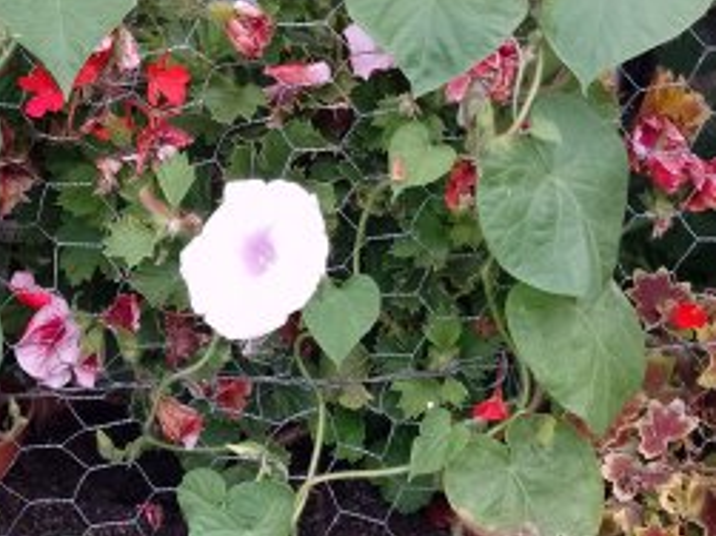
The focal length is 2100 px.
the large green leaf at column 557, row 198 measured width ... 0.08 m.
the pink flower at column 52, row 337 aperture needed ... 0.04 m.
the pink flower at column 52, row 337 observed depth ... 1.32 m.
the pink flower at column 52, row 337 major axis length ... 0.08 m.
